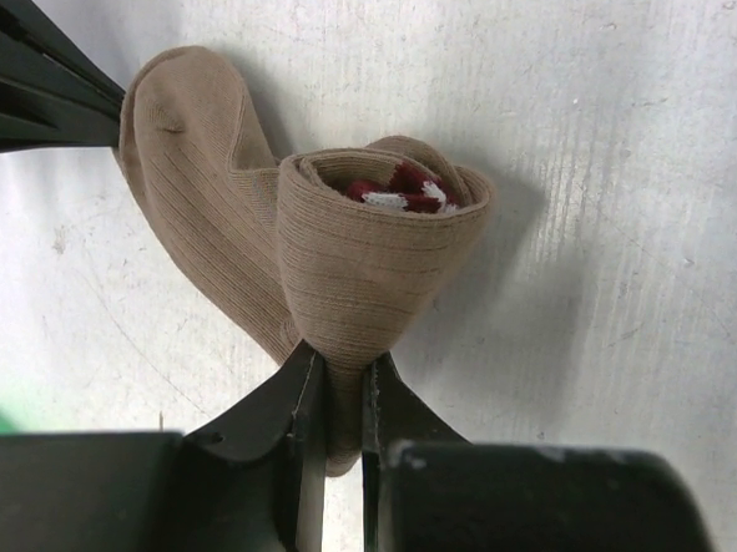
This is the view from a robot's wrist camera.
Prompt: What's the distance to the sock at (348, 253) from the camera position (mm)?
Response: 109

Prompt: Which of these is closer to the viewer: the surface at (137, 399) or the surface at (299, 282)?
Response: surface at (299, 282)

Prompt: From this vantage point, how far off is the surface at (412, 424) (mm)?
Response: 81

Prompt: Depth-wise, the surface at (56, 403) or the surface at (284, 84): which comes first?
Response: surface at (284, 84)

